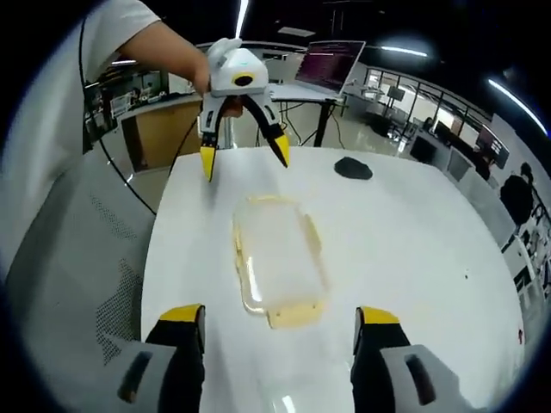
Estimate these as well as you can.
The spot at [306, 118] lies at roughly 141.4 in from the camera.
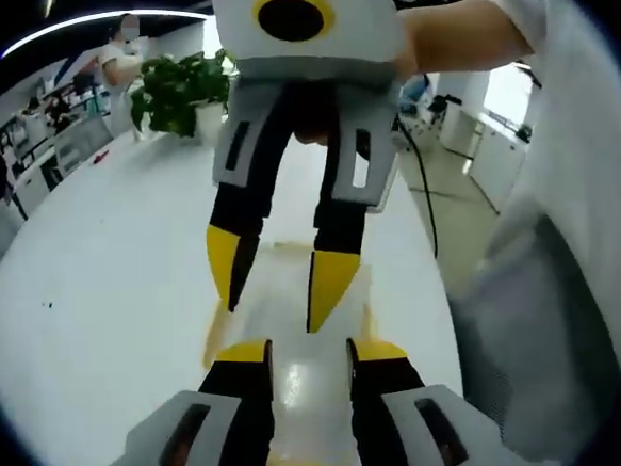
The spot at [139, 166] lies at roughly 18.5 in from the camera.
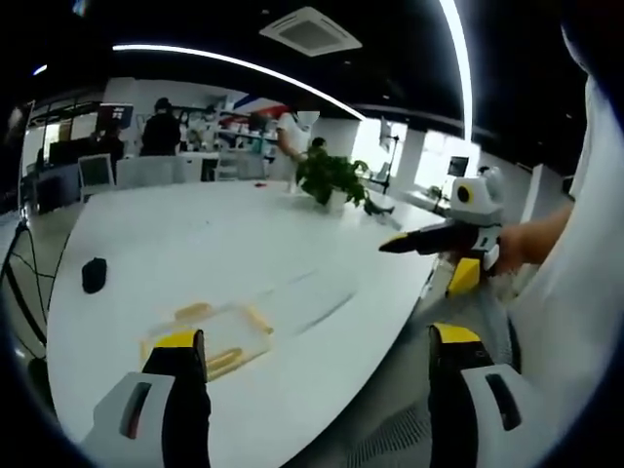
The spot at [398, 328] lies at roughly 13.8 in from the camera.
